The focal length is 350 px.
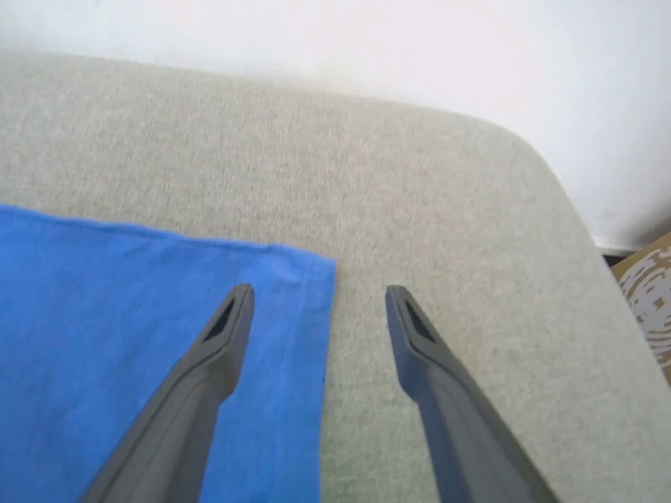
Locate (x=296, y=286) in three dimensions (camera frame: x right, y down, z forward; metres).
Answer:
(-0.020, 0.018, 0.174)

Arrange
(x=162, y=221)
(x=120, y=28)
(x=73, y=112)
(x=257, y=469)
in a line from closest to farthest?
(x=257, y=469)
(x=162, y=221)
(x=73, y=112)
(x=120, y=28)

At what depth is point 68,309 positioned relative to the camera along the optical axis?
14.1 centimetres

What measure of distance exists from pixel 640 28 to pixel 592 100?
0.296 feet

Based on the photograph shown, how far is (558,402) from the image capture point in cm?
18.4

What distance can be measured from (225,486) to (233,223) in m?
0.121

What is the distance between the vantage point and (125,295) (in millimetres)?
150

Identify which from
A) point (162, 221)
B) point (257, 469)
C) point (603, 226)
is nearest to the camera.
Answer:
point (257, 469)

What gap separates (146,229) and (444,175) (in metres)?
0.210

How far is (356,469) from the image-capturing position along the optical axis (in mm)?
140

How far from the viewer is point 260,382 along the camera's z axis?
0.146 meters

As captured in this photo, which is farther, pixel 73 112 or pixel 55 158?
pixel 73 112

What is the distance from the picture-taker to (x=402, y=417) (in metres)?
0.156

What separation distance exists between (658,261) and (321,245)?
734 mm

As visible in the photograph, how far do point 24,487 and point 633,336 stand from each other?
0.336 meters

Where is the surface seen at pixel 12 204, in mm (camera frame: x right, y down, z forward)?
(-164, -24, 162)

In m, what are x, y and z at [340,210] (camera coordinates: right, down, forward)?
(0.002, -0.025, 0.214)

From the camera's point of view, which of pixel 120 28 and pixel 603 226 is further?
pixel 603 226

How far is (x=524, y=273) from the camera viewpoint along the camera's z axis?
0.229 meters

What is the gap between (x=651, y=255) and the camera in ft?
2.105

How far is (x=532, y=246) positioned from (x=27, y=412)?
292mm

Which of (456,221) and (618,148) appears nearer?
(456,221)

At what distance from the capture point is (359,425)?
0.489 feet
